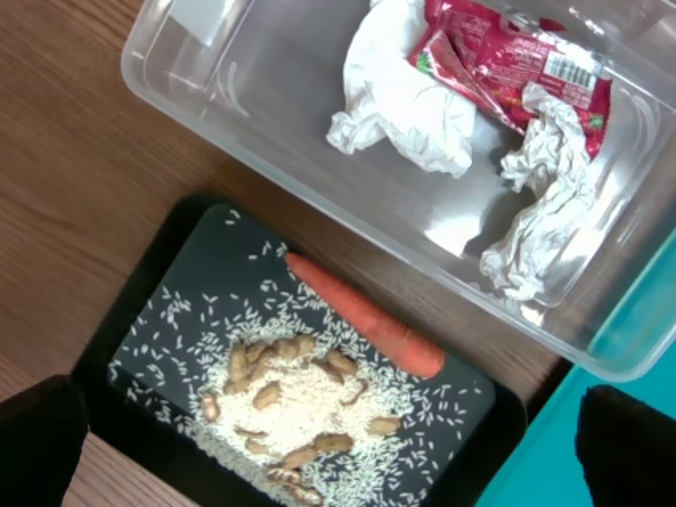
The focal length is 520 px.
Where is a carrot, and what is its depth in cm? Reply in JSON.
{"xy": [407, 348], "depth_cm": 34.4}
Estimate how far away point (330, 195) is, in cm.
36.5
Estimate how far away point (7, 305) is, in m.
0.388
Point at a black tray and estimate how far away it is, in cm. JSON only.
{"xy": [216, 252], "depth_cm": 37.3}
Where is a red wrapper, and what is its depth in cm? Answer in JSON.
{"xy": [485, 55], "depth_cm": 30.9}
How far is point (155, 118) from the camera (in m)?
0.373
